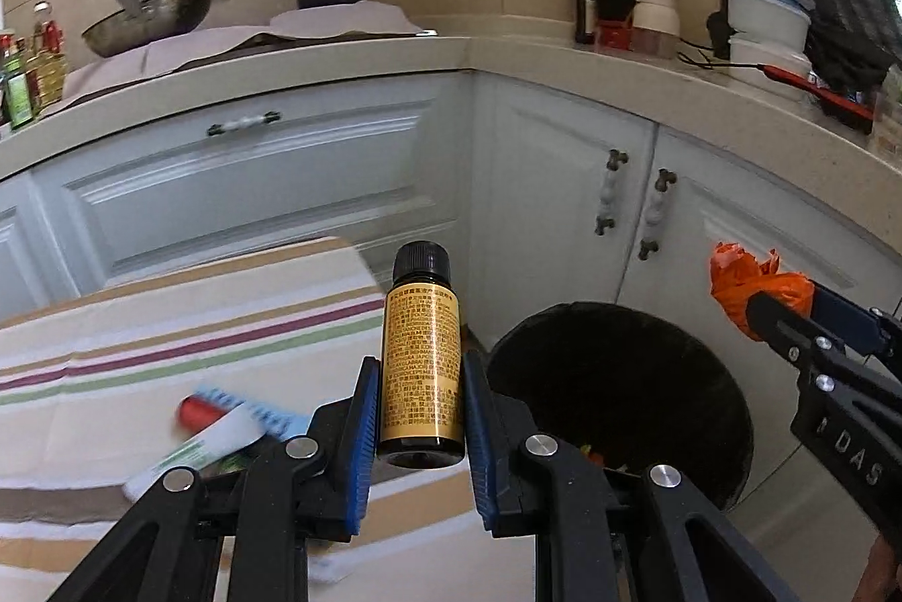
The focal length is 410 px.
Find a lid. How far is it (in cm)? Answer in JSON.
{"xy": [427, 259], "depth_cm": 13.3}
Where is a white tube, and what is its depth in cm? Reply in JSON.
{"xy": [237, 429], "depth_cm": 19.7}
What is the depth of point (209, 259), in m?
0.675
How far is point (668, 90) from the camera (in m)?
0.350
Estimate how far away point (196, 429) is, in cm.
20.2
